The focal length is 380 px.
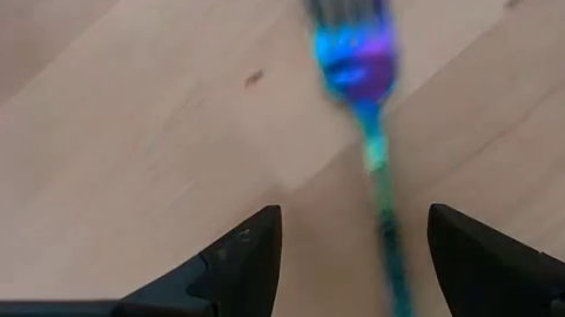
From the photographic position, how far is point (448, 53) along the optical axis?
11.4 cm

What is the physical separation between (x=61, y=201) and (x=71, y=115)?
30 mm

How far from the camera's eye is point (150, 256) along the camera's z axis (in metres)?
0.127

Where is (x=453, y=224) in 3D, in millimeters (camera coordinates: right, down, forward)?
(40, 15, 85)

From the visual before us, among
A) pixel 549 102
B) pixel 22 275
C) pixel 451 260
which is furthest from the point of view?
pixel 22 275

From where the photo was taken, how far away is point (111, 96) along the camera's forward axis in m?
0.136

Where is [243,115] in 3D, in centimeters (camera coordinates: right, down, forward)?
(-1.2, -1.4, 12.6)

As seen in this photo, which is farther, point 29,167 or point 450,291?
point 29,167

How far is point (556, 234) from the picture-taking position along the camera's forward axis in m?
0.102

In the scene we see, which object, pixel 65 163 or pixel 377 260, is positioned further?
pixel 65 163

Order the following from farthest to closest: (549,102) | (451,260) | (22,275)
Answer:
(22,275)
(549,102)
(451,260)

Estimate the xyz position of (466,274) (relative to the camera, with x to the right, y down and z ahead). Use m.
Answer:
(0.040, 0.025, 0.078)

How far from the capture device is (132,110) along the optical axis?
13.4 cm

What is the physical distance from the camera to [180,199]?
0.416 feet

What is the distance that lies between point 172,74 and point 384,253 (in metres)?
0.091

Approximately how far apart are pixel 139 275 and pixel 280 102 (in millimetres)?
72

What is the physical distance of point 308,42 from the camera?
0.124 metres

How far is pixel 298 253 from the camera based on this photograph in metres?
0.117

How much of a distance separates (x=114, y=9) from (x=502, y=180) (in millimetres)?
141

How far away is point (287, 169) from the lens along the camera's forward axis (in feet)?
0.396

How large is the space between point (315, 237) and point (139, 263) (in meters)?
0.058
